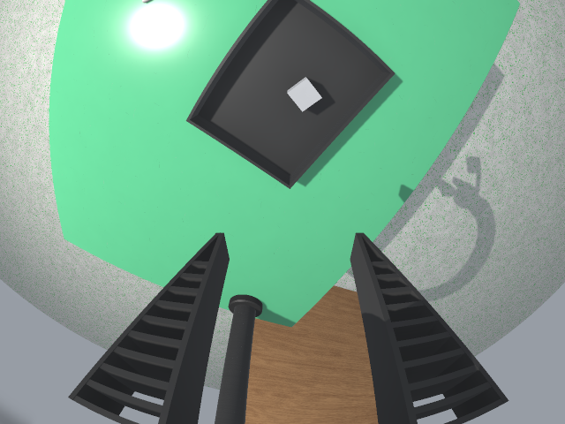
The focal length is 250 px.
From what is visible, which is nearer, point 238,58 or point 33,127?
point 238,58

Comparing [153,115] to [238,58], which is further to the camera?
[153,115]

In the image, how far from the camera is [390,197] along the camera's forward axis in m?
0.418

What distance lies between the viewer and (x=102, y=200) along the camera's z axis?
1.458 feet

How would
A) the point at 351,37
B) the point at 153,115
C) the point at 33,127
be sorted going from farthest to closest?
the point at 33,127
the point at 153,115
the point at 351,37

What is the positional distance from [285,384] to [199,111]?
106.9 centimetres

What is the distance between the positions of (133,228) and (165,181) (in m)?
0.167

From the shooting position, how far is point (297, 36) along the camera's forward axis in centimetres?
27.5

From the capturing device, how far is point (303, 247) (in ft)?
1.617

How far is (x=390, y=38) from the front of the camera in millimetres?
266

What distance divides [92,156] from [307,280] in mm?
544

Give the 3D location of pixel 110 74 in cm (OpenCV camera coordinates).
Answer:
(-28.8, -23.0, 29.7)

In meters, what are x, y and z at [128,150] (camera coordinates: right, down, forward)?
(-0.281, -0.112, 0.379)

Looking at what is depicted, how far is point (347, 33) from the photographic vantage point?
0.796 ft

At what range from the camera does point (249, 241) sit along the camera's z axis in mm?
488

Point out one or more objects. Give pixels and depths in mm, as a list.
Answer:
- cube (304, 94): 294 mm
- tray (274, 67): 302 mm

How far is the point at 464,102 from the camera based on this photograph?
0.996 ft

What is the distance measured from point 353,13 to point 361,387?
1.417 meters
